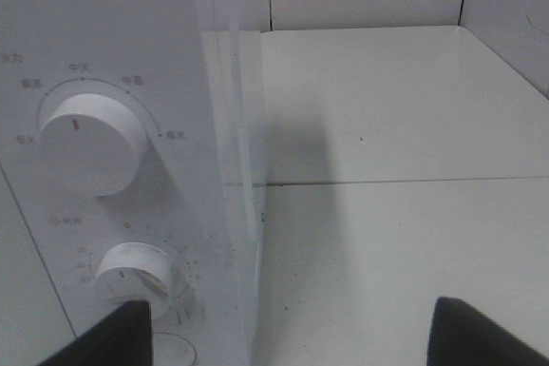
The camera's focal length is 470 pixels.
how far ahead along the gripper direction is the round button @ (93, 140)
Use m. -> approx. 0.075 metres
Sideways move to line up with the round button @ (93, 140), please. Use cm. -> left: 7.2 centimetres
